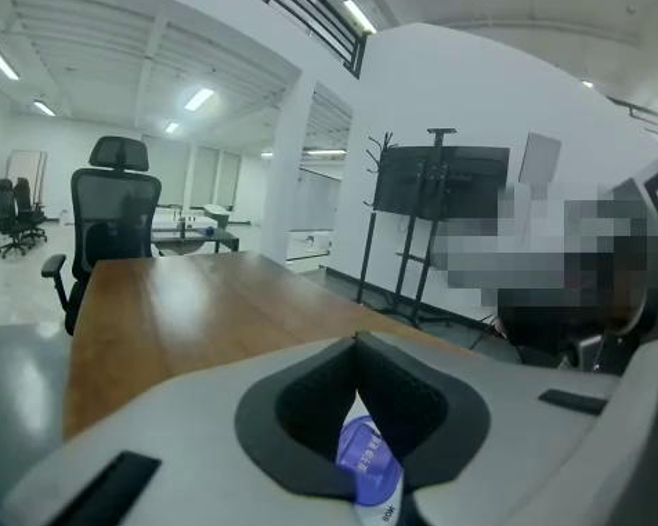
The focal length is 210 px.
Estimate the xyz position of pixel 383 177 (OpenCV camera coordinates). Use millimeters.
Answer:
(546, -865, 1943)

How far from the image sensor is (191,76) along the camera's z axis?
199.0cm

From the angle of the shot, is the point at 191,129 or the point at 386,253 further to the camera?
the point at 191,129

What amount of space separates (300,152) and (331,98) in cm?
96.6

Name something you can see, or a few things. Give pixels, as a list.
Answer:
- pack (373, 476)

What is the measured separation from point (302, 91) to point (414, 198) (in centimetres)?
159.0

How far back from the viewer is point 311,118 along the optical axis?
3.408 metres

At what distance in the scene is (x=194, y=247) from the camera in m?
1.625

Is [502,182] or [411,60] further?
[411,60]

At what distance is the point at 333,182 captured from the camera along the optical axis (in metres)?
3.245

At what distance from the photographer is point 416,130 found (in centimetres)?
188.3

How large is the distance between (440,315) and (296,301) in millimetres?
1887

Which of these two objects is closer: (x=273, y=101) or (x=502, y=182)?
(x=502, y=182)

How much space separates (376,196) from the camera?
5.957 feet

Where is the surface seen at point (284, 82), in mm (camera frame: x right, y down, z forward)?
(-691, -2462, 2244)

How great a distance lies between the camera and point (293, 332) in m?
0.414

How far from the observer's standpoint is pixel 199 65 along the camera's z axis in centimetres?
177.2

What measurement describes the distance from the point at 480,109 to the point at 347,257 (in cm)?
227.4
